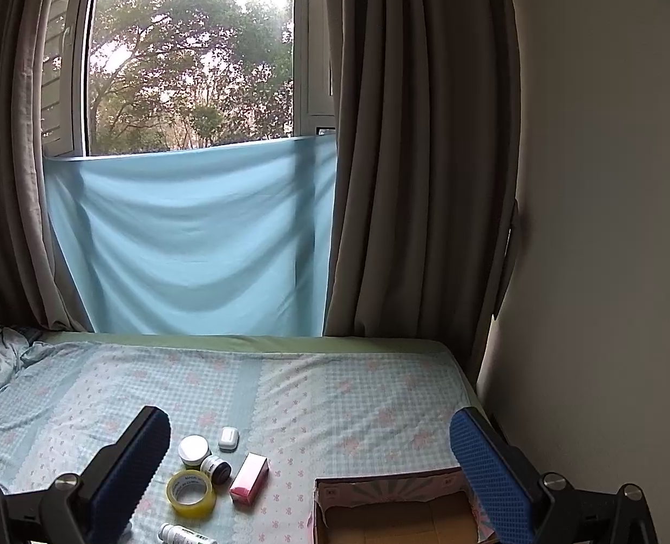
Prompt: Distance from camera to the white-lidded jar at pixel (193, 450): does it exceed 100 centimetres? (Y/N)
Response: N

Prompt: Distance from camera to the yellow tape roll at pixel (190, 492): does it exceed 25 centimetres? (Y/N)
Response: Y

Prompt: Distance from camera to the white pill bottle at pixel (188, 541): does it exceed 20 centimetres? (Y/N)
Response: Y

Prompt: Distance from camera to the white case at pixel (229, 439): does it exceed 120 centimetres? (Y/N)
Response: N

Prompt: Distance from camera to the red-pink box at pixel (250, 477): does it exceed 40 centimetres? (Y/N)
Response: Y

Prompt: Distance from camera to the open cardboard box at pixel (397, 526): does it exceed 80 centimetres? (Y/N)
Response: N

